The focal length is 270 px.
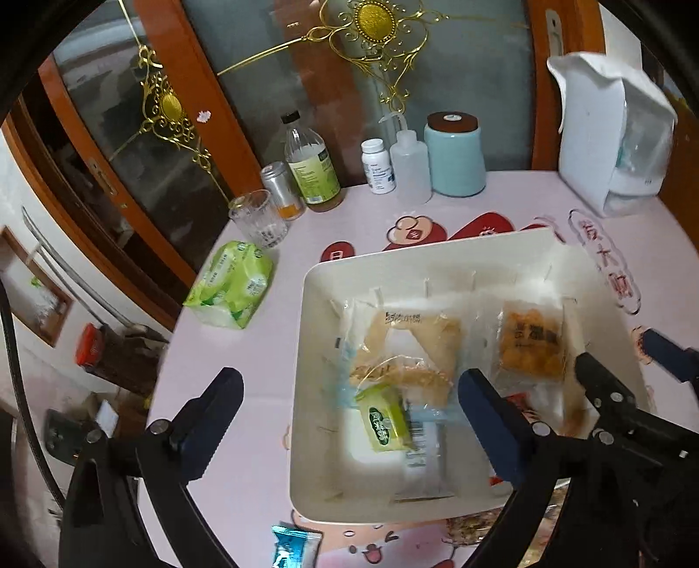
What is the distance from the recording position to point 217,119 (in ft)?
1.283

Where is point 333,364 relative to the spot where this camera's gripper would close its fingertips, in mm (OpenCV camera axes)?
(-15, 38, 152)

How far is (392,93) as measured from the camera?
1.234ft

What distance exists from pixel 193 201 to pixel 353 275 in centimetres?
58.4

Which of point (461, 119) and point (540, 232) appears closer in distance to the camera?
point (540, 232)

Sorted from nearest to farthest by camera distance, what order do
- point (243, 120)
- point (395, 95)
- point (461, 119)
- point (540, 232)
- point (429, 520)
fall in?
point (429, 520), point (540, 232), point (461, 119), point (395, 95), point (243, 120)

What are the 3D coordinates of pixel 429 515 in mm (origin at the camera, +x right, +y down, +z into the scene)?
(56, 149, 131)

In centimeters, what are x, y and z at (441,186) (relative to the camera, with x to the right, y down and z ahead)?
(16.0, -18.7, 41.3)

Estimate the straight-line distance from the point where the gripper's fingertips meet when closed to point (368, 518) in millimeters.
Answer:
122

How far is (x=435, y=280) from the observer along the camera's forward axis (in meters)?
0.295

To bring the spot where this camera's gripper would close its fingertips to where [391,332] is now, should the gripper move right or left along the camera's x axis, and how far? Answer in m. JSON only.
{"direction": "right", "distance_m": 0.044}

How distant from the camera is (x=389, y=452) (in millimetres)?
228

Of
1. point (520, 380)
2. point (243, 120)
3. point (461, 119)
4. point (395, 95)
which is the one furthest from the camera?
point (243, 120)

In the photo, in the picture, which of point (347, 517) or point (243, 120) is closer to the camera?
point (347, 517)

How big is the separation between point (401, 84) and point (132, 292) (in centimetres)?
117.5

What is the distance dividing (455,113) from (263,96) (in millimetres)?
347

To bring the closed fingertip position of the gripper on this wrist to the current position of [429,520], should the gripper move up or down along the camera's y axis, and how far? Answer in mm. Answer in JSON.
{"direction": "down", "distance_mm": 113}

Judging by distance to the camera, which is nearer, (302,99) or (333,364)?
(333,364)

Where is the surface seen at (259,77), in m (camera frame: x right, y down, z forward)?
(-0.160, -0.398, 0.348)

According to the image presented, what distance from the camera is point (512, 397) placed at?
0.629 ft

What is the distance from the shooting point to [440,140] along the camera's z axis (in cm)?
34.8

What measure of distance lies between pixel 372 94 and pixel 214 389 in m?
0.505

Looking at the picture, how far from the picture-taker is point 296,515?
0.208 m

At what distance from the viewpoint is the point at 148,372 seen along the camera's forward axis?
3.361ft

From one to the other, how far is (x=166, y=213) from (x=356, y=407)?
753 mm

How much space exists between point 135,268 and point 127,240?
13.4cm

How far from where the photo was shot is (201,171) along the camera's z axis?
53.7cm
